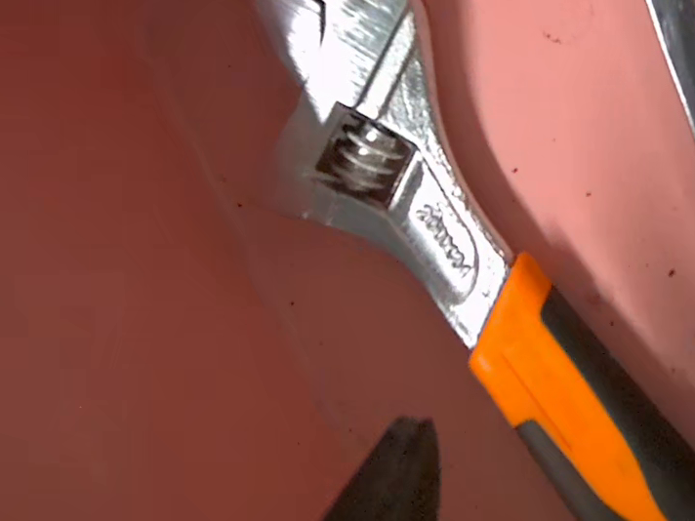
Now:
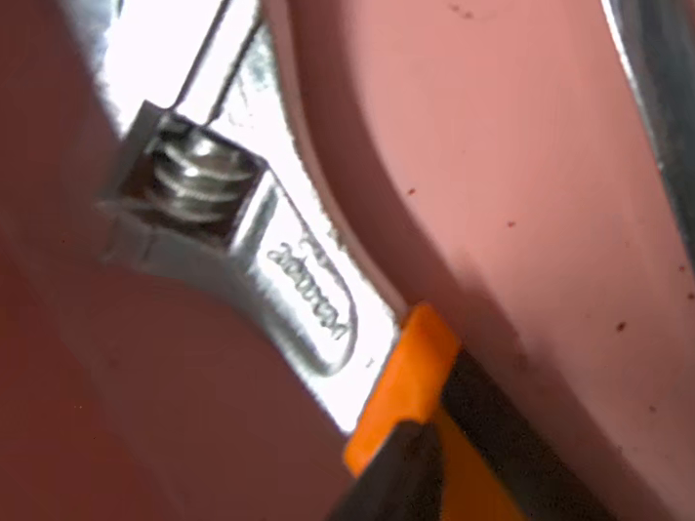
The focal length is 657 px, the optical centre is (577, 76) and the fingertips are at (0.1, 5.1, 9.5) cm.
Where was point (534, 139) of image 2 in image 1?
[604, 131]
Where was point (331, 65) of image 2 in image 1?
[457, 77]
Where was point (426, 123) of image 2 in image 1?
[524, 120]
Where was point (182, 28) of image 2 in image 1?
[363, 53]
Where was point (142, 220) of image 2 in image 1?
[329, 187]
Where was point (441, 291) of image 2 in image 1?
[536, 244]
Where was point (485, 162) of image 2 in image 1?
[568, 148]
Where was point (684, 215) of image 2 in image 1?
out of view
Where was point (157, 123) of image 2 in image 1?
[342, 119]
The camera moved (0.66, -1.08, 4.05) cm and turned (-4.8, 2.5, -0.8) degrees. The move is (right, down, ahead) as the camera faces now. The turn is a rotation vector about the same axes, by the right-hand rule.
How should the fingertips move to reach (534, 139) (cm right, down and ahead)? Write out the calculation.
In image 1: (604, 131)
Lens distortion: small
Corrected for the turn = (604, 131) rotated by (4.8, -2.5, 0.8) degrees = (575, 76)
Shift in y = 76 − 139 = -63 px
Pixels from centre = 76 − 76 = 0 px
Depth = (focal length × move down − pixels from centre × move ahead) ÷ shift = (657 × (-1.08) − 0 × 4.05) ÷ (-63) = (-709.56 − 0) ÷ (-63) = -709.56 ÷ (-63) = 11.3 cm
Right of the camera = (x − centre x) × depth ÷ focal length = (534 − 577) × 11.3 ÷ 657 = -0.7 cm
Down from the camera = (y − centre y) × depth ÷ focal length = (139 − 76) × 11.3 ÷ 657 = 1.1 cm
From the fingertips = (right, down, depth) − fingertips = (-0.7, 1.1, 11.3) − (0.1, 5.1, 9.5) = (-0.8, -4.0, 1.8) cm
Would the fingertips close on that exact spot? no
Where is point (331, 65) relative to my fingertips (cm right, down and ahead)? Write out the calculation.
In image 1: (457, 77)
Lens distortion: small
Corrected for the turn = (457, 77) rotated by (4.8, -2.5, 0.8) degrees = (427, 20)
Shift in x = 427 − 331 = 96 px
Pixels from centre = 427 − 577 = -150 px
Depth = (focal length × move right − pixels from centre × move ahead) ÷ shift = (657 × 0.66 − (-150) × 4.05) ÷ 96 = (433.62 − (-607.5)) ÷ 96 = 1041.12 ÷ 96 = 10.8 cm
Right of the camera = (x − centre x) × depth ÷ focal length = (331 − 577) × 10.8 ÷ 657 = -4.0 cm
Down from the camera = (y − centre y) × depth ÷ focal length = (65 − 76) × 10.8 ÷ 657 = -0.2 cm
From the fingertips = (right, down, depth) − fingertips = (-4.0, -0.2, 10.8) − (0.1, 5.1, 9.5) = (-4.1, -5.3, 1.3) cm
Would the fingertips close on that exact spot? no
